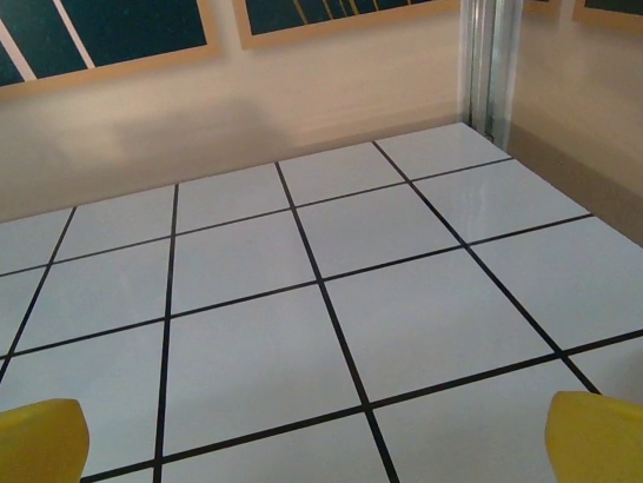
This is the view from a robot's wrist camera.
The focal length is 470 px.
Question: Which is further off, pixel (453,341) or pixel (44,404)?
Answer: Pixel (453,341)

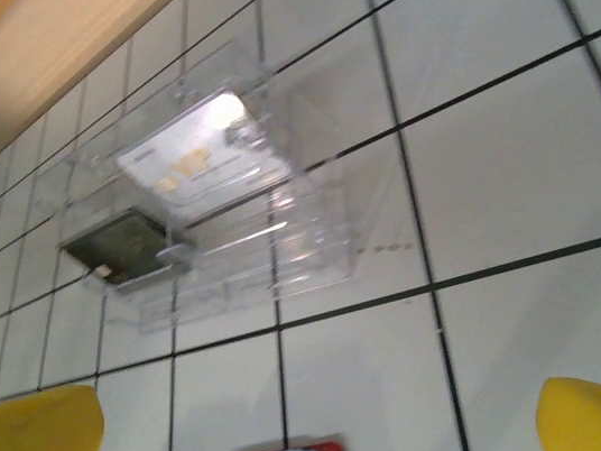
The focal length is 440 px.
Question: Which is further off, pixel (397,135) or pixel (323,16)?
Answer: Pixel (323,16)

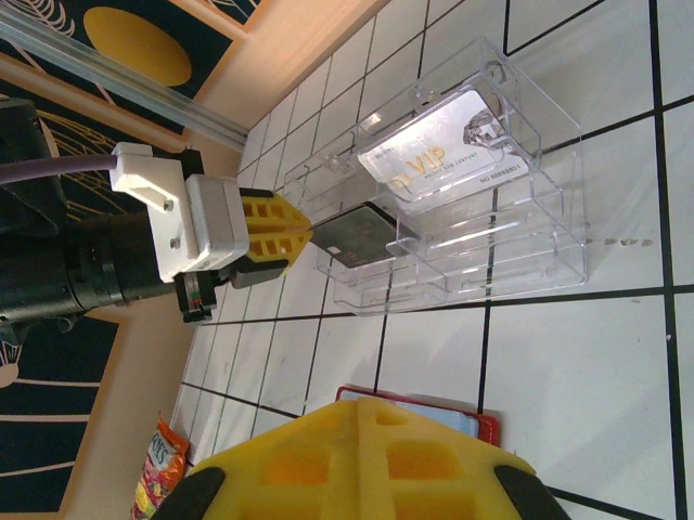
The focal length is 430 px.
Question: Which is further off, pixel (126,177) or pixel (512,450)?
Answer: Pixel (512,450)

